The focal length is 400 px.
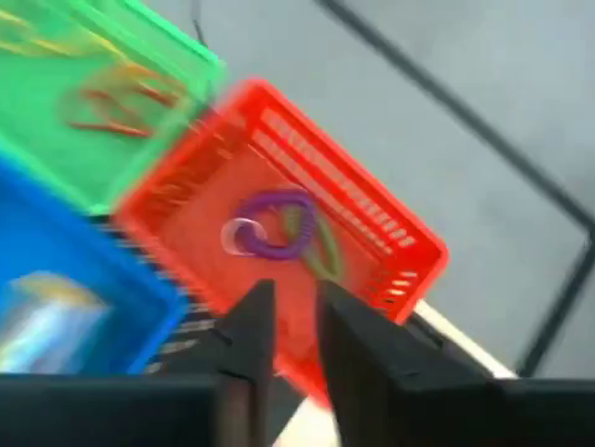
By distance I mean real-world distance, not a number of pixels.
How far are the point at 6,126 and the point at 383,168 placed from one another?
4.148 feet

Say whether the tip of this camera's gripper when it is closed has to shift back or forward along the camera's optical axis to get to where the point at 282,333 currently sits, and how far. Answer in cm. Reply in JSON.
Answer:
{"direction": "forward", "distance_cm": 14.8}

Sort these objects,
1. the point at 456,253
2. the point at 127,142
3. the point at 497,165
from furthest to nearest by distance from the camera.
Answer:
the point at 497,165, the point at 456,253, the point at 127,142

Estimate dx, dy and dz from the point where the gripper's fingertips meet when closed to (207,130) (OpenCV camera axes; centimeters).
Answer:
(-5.0, -6.9, 10.6)

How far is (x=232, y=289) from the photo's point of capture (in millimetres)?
256

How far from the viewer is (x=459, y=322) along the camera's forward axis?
1.346 m

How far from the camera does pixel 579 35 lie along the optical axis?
176.1 centimetres

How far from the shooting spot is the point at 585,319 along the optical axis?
1.460 m

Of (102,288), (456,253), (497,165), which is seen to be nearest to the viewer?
(102,288)

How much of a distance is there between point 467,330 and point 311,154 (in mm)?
1278

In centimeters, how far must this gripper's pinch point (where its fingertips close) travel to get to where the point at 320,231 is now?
16.2

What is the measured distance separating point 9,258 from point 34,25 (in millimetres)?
156

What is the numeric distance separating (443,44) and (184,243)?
5.360 feet

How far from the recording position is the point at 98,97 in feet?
0.856

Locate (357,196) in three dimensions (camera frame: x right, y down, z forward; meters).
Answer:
(0.038, -0.017, 0.261)

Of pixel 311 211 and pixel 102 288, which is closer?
pixel 102 288

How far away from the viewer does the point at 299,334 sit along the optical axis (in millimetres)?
260

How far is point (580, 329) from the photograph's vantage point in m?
1.447

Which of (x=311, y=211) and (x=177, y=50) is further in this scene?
(x=311, y=211)

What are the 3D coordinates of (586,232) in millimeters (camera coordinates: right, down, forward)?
(1053, 34, 1547)

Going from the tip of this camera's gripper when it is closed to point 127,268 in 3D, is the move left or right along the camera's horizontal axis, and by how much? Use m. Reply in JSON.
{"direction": "left", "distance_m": 0.086}

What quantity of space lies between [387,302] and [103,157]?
0.202m

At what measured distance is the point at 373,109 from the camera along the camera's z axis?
57.09 inches

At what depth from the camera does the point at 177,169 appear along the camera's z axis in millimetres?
213

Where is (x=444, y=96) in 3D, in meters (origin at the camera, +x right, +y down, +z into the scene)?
(0.541, -0.471, 1.536)

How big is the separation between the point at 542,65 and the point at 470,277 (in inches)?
37.40

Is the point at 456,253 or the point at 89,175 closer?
the point at 89,175
